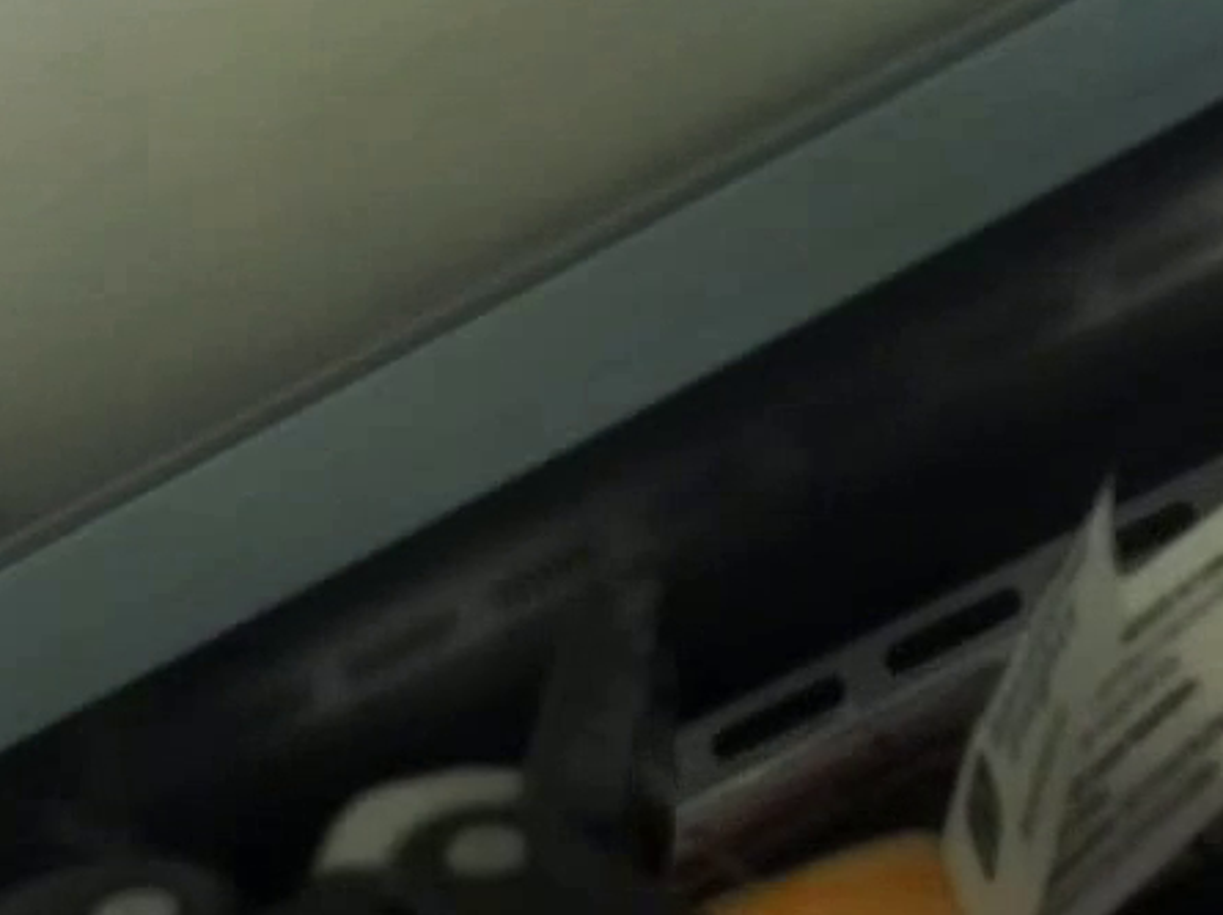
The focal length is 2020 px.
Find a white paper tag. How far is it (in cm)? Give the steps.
Location: (1152, 740)
Endpoints: (1018, 633), (1197, 834)
Apparent size = √((1197 - 1018)² + (834 - 633)²) = 269 px
Real size ≈ 2.3 cm
Depth = focal length · real size / apparent size = 2020 · 2.3 / 269 = 17.3 cm
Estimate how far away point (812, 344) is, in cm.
27.4
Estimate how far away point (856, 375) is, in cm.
27.9
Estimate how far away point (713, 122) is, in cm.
24.6
